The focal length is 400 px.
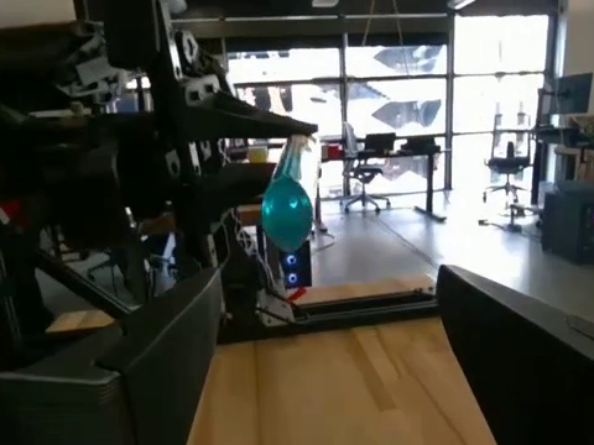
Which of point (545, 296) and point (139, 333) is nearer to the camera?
point (139, 333)

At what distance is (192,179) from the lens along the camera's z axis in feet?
0.801

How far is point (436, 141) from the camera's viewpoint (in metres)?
4.376

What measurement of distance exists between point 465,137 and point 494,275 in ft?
7.174

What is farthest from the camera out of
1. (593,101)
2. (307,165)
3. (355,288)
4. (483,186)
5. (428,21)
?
(483,186)

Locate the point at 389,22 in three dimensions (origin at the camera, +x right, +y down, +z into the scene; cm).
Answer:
(95.1, -206.0, 410.4)

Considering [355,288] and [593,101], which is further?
[593,101]

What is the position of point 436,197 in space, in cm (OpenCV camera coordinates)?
(157.8, -28.9, 454.5)

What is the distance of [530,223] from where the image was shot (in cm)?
364.7

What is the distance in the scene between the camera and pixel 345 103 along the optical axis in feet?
13.936

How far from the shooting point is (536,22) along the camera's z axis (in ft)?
13.737

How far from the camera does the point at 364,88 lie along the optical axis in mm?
4243

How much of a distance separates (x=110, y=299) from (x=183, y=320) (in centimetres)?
60.4

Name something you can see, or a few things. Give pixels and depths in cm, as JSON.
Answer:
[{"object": "bottle", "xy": [286, 209], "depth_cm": 16.2}]

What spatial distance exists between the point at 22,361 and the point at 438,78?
178.10 inches

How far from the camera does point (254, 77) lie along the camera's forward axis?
4070 mm

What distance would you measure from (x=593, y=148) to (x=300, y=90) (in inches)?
103.32

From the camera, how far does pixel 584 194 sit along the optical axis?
2770 millimetres
